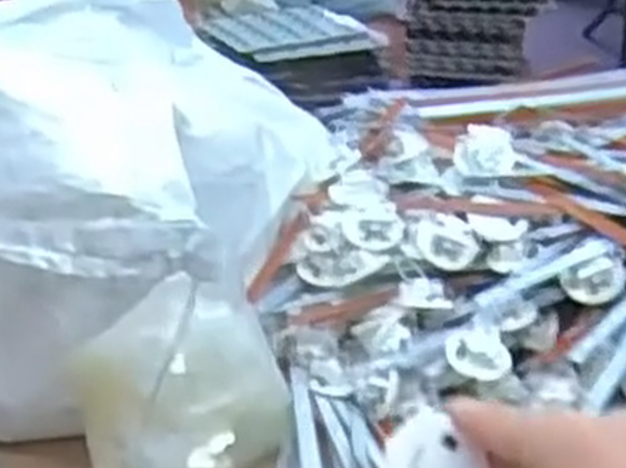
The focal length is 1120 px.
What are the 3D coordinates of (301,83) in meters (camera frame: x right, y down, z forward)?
(-0.012, -0.158, 1.189)

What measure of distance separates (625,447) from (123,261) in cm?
27.1

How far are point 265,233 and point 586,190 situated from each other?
0.213m

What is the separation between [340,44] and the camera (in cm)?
119.1

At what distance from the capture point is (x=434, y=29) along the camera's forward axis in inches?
42.80

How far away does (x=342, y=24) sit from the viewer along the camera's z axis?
1236mm

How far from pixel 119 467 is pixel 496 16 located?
646 millimetres

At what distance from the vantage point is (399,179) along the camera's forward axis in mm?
753

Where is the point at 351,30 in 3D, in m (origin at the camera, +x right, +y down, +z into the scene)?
(0.042, -0.220, 1.218)

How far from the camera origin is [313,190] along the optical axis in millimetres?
784

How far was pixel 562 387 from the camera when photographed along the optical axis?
664 mm

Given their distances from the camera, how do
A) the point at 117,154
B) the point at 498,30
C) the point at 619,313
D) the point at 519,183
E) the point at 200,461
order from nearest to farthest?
the point at 117,154 → the point at 200,461 → the point at 619,313 → the point at 519,183 → the point at 498,30

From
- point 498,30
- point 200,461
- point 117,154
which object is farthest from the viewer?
point 498,30

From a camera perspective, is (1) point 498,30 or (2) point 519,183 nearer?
(2) point 519,183

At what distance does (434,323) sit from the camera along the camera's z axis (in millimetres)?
711

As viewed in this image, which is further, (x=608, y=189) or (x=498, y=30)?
(x=498, y=30)

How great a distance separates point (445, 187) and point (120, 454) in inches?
11.35

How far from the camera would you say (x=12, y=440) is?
26.42 inches

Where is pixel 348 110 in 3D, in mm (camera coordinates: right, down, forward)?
(30, -104, 953)

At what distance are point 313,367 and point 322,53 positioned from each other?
1.788 ft

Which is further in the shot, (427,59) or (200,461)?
(427,59)

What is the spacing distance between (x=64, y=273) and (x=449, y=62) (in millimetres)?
634

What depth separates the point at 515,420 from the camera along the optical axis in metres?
0.377
